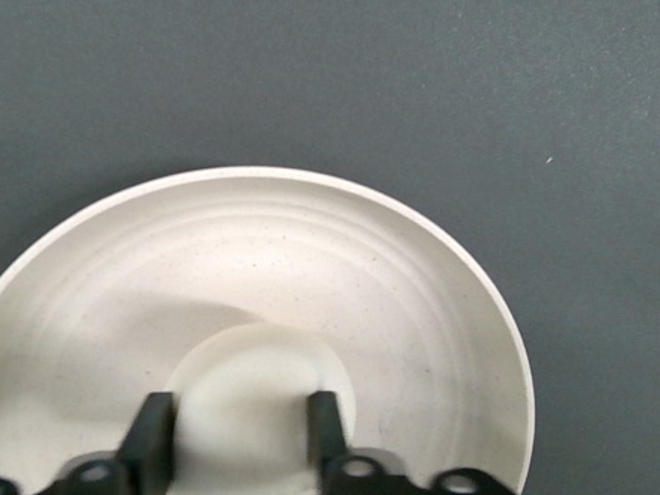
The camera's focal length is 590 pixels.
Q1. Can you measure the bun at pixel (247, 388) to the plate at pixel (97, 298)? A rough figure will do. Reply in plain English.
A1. Around 7 centimeters.

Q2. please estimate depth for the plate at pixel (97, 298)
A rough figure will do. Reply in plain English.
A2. It's about 19 centimeters away.

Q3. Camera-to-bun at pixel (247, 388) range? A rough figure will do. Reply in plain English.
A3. The depth is 15 centimeters.

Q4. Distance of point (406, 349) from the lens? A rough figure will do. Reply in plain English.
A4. It's 21 centimeters away.

